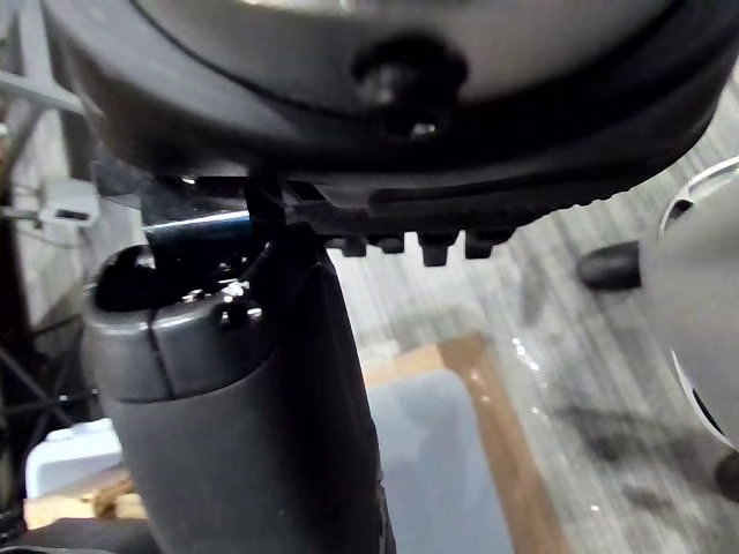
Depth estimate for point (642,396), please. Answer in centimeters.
54.6 cm or so.
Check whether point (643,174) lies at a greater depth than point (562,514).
no
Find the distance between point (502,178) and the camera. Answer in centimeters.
6.6 cm, roughly.
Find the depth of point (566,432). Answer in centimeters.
60.2 cm from the camera.
